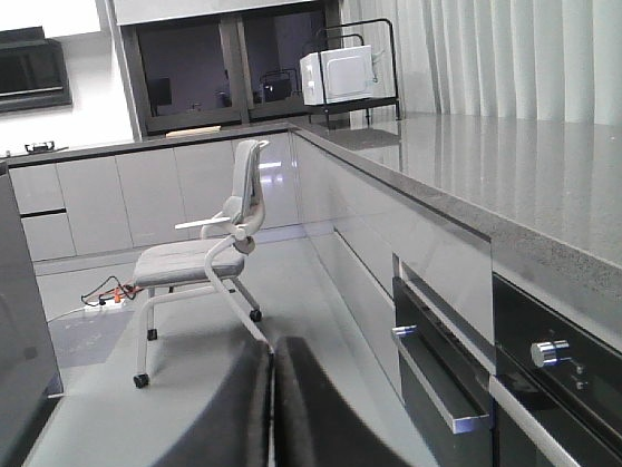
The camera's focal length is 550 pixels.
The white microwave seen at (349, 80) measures 0.25 m across.
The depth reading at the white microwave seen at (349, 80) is 2.70 m.
